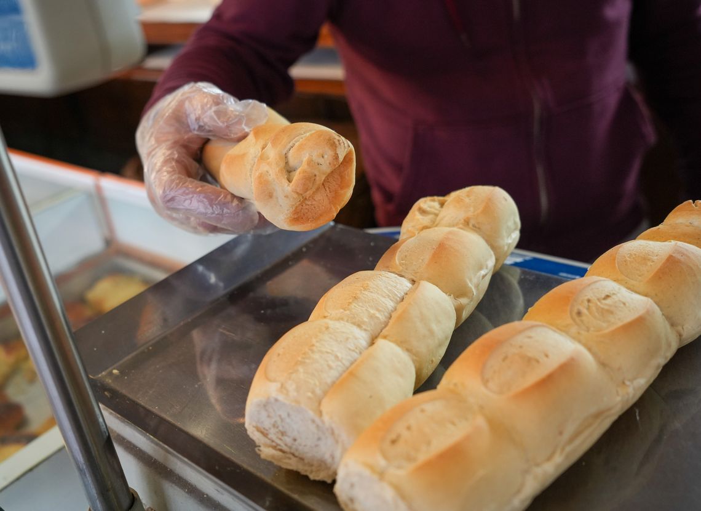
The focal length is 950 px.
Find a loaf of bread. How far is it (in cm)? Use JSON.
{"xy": [367, 345], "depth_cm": 54.4}
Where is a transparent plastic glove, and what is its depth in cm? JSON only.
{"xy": [182, 154], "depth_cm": 71.6}
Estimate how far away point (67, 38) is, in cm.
48.1
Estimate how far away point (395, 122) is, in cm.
94.0
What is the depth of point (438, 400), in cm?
49.1
